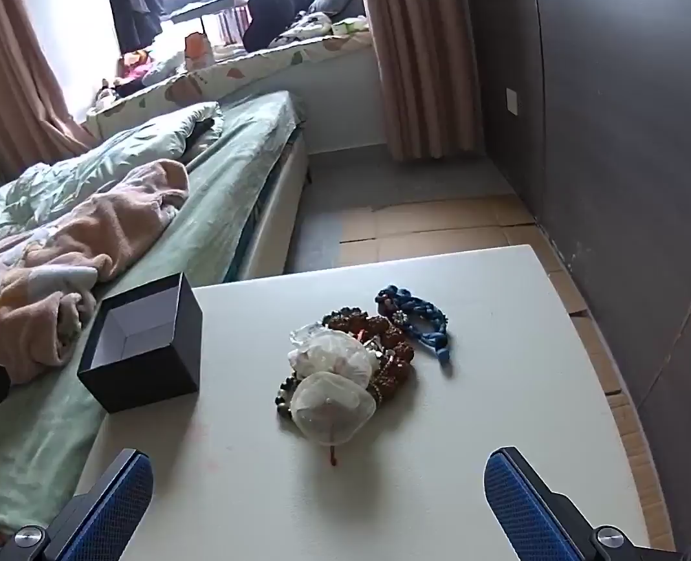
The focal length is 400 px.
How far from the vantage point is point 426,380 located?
0.297 m

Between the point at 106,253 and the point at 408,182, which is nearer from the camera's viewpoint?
the point at 106,253

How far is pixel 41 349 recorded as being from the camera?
14.57 inches

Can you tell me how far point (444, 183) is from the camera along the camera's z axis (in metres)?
1.560

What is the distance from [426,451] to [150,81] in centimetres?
245.1

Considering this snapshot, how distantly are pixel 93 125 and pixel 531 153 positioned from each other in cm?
201.0

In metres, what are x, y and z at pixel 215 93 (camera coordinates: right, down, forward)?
(-0.573, -0.880, 1.627)

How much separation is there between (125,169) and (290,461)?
2.807 ft

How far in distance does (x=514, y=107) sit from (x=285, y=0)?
1.279 meters

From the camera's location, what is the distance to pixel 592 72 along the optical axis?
65.9cm

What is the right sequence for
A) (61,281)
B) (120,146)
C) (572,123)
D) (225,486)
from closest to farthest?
(225,486), (61,281), (572,123), (120,146)

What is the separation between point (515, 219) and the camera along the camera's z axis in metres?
1.266

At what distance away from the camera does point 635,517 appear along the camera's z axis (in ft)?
0.543

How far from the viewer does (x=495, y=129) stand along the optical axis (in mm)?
1501

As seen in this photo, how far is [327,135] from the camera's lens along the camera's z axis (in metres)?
1.779

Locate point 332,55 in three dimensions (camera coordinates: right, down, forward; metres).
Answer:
(-0.040, -0.982, 1.539)

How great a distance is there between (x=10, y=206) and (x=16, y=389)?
38.30 inches

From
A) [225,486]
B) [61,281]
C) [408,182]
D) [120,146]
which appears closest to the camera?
[225,486]

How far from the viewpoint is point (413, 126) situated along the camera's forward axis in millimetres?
1578

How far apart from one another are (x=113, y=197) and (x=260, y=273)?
1.212 feet

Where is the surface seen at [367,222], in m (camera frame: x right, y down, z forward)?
(0.078, -0.207, 1.410)

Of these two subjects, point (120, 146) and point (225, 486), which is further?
point (120, 146)
